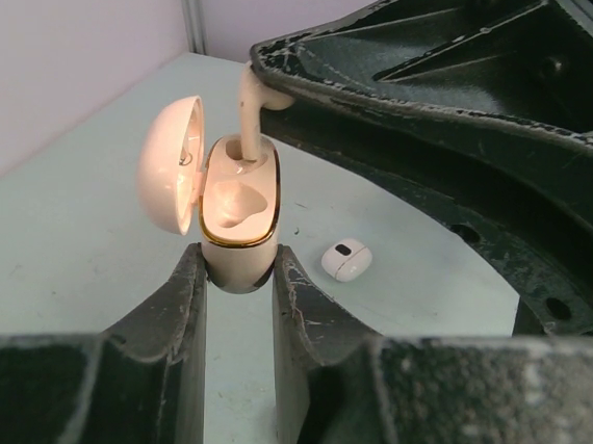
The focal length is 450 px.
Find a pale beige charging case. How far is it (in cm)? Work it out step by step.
Location: (226, 183)
Edge pixels: (143, 151), (277, 233)
Size in pixels = sqrt((277 - 143)^2 + (233 - 151)^2) = 157 px
Real size: about 4.1 cm
Depth = focal length * real size / size in pixels = 450 * 4.1 / 157 = 11.8 cm
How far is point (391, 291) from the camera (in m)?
0.485
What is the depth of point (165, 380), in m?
0.048
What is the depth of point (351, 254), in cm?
49.3
